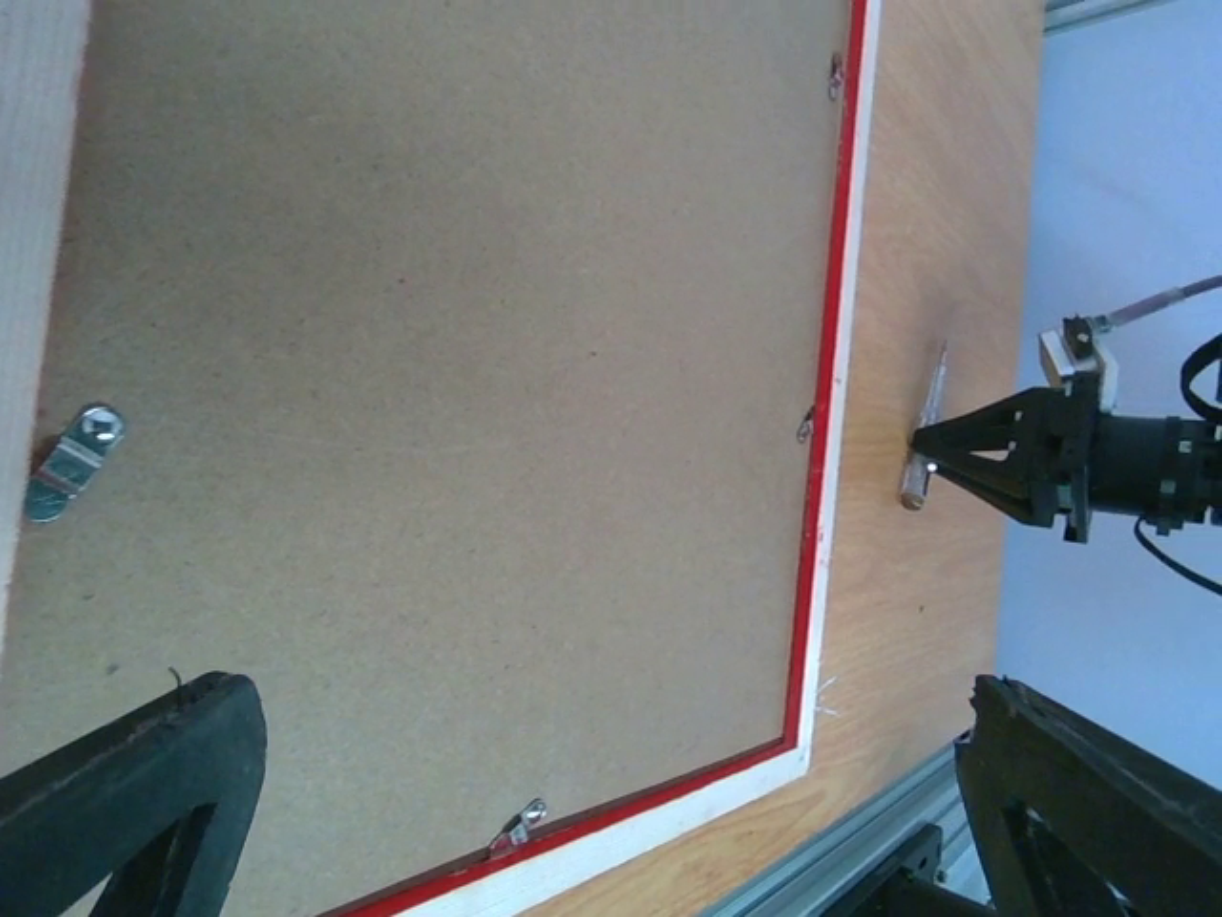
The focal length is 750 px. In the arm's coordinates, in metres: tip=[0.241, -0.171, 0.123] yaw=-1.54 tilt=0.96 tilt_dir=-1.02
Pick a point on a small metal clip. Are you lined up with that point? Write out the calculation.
Small metal clip: at (65, 472)
Spot straight below the gripper: (243, 595)
Error right in the picture: about -0.033 m
Error up in the picture: about 0.028 m
Picture right, in the arm's axes = (cos(yaw), sin(yaw)) = (cos(-1.54), sin(-1.54)) = (0.031, -1.000)
Picture up, in the arm's axes = (-sin(yaw), cos(yaw)) = (1.000, 0.031)
Move = error right * picture right + error up * picture up = -0.033 * (0.031, -1.000) + 0.028 * (1.000, 0.031) = (0.027, 0.034) m
New position = tip + move = (0.241, -0.171) + (0.027, 0.034) = (0.268, -0.137) m
Distance to move = sqrt(0.027^2 + 0.034^2) = 0.043 m
Lined up (within 0.02 m)? 0.043 >= 0.02, so no
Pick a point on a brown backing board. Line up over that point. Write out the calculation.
Brown backing board: at (440, 287)
Spot straight below the gripper: (243, 595)
Error right in the picture: about 0.050 m
Error up in the picture: about 0.073 m
Picture right, in the arm's axes = (cos(yaw), sin(yaw)) = (cos(-1.54), sin(-1.54)) = (0.031, -1.000)
Picture up, in the arm's axes = (-sin(yaw), cos(yaw)) = (1.000, 0.031)
Move = error right * picture right + error up * picture up = 0.050 * (0.031, -1.000) + 0.073 * (1.000, 0.031) = (0.075, -0.048) m
New position = tip + move = (0.241, -0.171) + (0.075, -0.048) = (0.316, -0.219) m
Distance to move = sqrt(0.075^2 + (-0.048)^2) = 0.089 m
Lined up before moving (within 0.02 m)? 0.089 >= 0.02, so no
